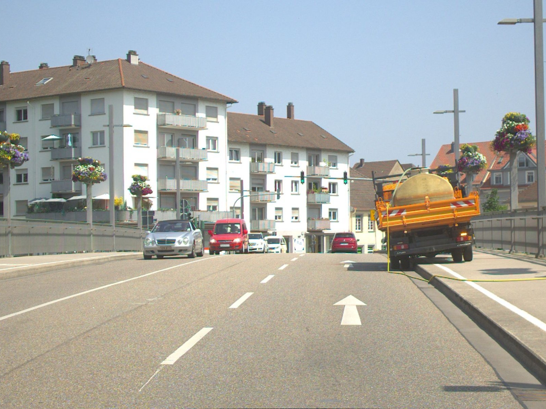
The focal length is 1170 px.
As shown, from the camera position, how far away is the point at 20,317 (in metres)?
16.2

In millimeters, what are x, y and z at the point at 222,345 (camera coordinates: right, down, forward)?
(-547, 1518, 12649)

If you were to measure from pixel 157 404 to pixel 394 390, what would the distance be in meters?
1.98

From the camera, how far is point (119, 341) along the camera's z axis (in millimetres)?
12955

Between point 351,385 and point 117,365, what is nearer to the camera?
point 351,385

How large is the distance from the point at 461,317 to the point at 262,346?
4267 mm

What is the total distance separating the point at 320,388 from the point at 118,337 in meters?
4.26

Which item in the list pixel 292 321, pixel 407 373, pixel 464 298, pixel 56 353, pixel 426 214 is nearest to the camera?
pixel 407 373

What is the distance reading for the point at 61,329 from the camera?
47.3 ft

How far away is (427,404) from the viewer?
9.01m

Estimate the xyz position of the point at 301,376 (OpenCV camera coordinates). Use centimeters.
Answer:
(25, 152, 1038)

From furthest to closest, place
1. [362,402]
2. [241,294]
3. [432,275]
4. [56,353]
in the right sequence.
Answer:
1. [432,275]
2. [241,294]
3. [56,353]
4. [362,402]

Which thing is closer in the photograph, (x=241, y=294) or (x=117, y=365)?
(x=117, y=365)

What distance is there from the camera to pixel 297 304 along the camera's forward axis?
18.0 m

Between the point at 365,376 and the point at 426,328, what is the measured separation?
13.9 feet

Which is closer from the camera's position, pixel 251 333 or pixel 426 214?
pixel 251 333

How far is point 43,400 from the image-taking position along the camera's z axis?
9.12m

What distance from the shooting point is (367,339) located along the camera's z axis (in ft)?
43.2

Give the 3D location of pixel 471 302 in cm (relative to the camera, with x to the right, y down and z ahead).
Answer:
(288, 141, 1694)

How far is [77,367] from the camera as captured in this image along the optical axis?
10.9 metres

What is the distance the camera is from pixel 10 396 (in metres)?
9.29

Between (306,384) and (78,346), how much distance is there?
3552 mm

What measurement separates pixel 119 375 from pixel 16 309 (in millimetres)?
7710
